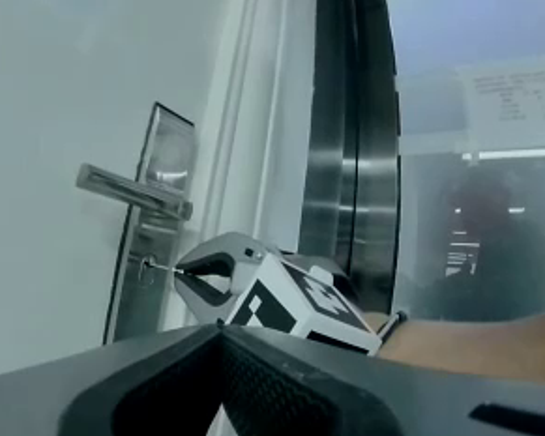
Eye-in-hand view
Q1. Measure how far pixel (309,262) and pixel (362,10) are from each other. Use inches.
A1. 36.4 in

Q2. How far would I have to move to get from pixel (90,390) to pixel (315,298) in a straight line (inches)?
A2. 4.9 in

Q3. does the camera sit more than 50 in from pixel (362,10)
Answer yes or no.
A3. No

Q4. Which is closer to where the photo was taken from, pixel (422,204) or pixel (94,255)?
A4. Pixel (94,255)

